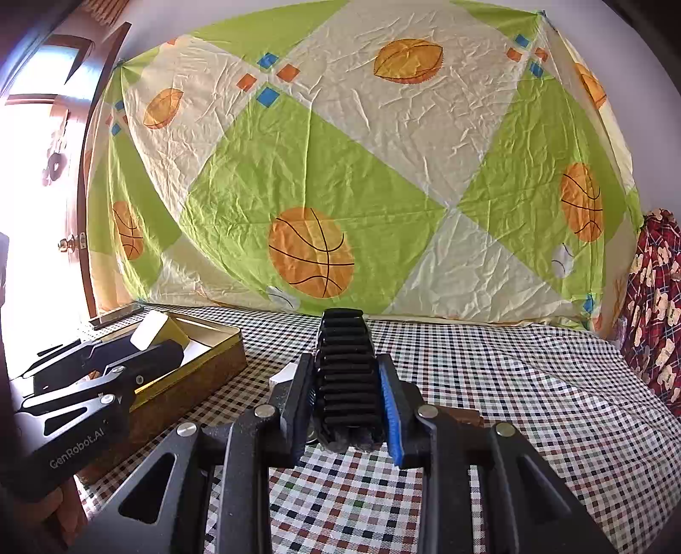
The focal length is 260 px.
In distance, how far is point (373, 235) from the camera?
41.7 cm

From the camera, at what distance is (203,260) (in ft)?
1.639

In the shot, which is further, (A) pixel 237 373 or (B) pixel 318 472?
(A) pixel 237 373

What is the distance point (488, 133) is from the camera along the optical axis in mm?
338

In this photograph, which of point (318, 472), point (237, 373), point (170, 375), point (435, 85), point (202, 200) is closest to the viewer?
point (318, 472)

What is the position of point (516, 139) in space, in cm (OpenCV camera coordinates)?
(30.7, -27.3, 33.0)

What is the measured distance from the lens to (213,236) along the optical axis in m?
0.465

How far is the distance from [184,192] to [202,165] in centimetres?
7.0

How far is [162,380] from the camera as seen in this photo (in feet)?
0.633

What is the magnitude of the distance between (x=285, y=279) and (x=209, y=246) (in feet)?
0.610

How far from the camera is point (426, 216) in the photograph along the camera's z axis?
396mm

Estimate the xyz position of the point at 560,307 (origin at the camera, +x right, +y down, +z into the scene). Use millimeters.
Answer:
(423, 26, 381)

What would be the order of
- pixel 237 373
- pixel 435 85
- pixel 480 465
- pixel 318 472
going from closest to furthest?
pixel 480 465 < pixel 318 472 < pixel 237 373 < pixel 435 85

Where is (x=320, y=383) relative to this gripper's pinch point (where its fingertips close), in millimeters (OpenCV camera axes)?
(-10, 0, -27)

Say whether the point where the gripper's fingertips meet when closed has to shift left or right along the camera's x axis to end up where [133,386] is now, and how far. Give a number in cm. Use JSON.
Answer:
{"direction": "left", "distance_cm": 10.6}

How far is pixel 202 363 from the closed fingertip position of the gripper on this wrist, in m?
0.195

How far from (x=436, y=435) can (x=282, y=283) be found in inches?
16.90

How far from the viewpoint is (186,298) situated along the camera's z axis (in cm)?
53.2

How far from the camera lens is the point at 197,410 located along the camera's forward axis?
0.751 ft

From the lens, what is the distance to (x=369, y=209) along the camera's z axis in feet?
1.337

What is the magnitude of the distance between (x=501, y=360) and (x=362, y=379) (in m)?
0.315

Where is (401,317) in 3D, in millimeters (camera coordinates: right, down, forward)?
(103, 43, 458)

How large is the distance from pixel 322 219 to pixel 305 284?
0.117 metres

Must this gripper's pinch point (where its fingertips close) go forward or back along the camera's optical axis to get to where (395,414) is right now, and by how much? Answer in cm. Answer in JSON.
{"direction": "back", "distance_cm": 5.1}

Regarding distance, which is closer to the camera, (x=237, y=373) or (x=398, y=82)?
(x=237, y=373)

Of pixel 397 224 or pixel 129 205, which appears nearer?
pixel 397 224

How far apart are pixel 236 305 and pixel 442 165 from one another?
48.4 centimetres
